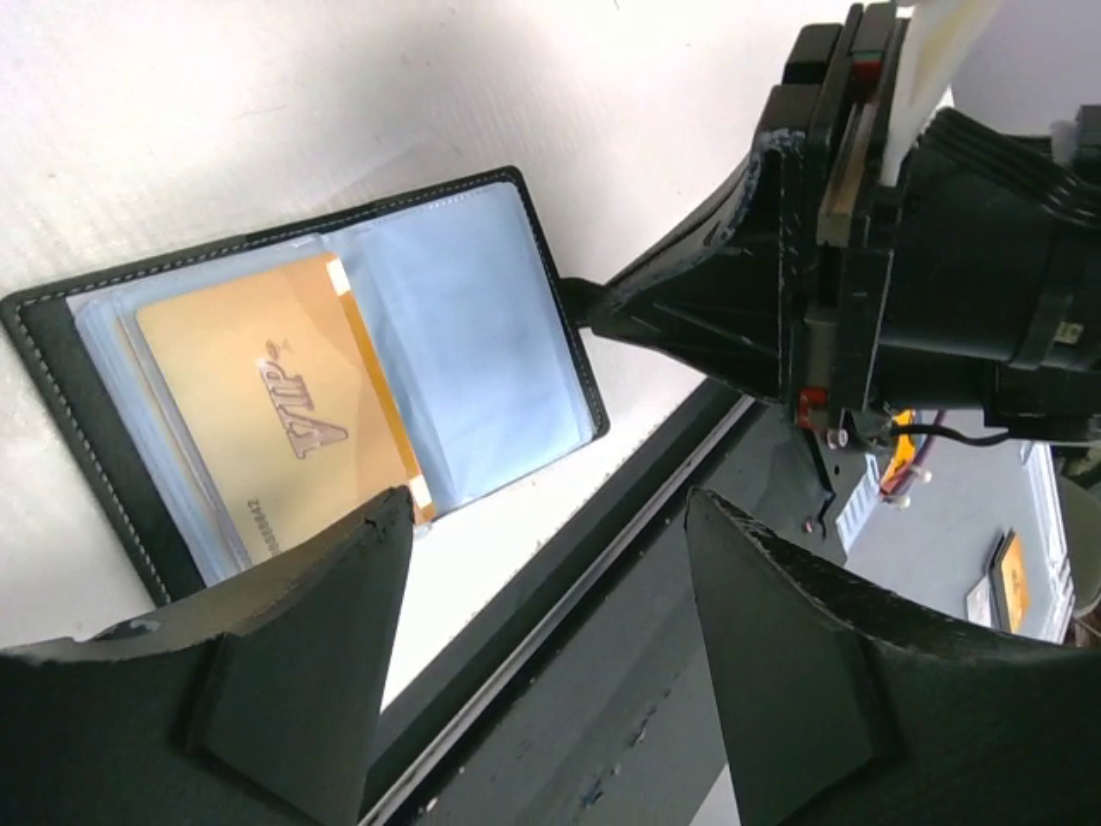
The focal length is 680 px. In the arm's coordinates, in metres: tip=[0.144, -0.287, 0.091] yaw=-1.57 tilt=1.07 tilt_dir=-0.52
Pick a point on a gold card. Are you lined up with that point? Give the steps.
Gold card: pixel (265, 357)
Spot straight below the gripper: (380, 476)
Error right in the image ≈ -0.034 m
Error up in the image ≈ 0.035 m
Image right, in the arm's axes = (cos(yaw), sin(yaw)) = (cos(-1.57), sin(-1.57)) = (0.001, -1.000)
Image up, in the arm's axes = (-sin(yaw), cos(yaw)) = (1.000, 0.001)
Move = error right · image right + error up · image up = -0.034 · (0.001, -1.000) + 0.035 · (1.000, 0.001) = (0.035, 0.034) m
Goal = tip + move = (0.144, -0.287) + (0.035, 0.034) = (0.179, -0.253) m
Length of the move = √(0.035² + 0.034²) = 0.049 m
Lined up (within 0.02 m)? 0.049 ≥ 0.02, so no
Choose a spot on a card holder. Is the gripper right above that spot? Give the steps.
Card holder: pixel (449, 267)
Spot straight below the gripper: (380, 476)
Error right in the image ≈ 0.026 m
Error up in the image ≈ 0.068 m
Image right, in the arm's axes = (cos(yaw), sin(yaw)) = (cos(-1.57), sin(-1.57)) = (0.001, -1.000)
Image up, in the arm's axes = (-sin(yaw), cos(yaw)) = (1.000, 0.001)
Move = error right · image right + error up · image up = 0.026 · (0.001, -1.000) + 0.068 · (1.000, 0.001) = (0.068, -0.026) m
Goal = tip + move = (0.144, -0.287) + (0.068, -0.026) = (0.212, -0.313) m
Length of the move = √(0.068² + (-0.026)²) = 0.073 m
Lined up (within 0.02 m)? 0.073 ≥ 0.02, so no
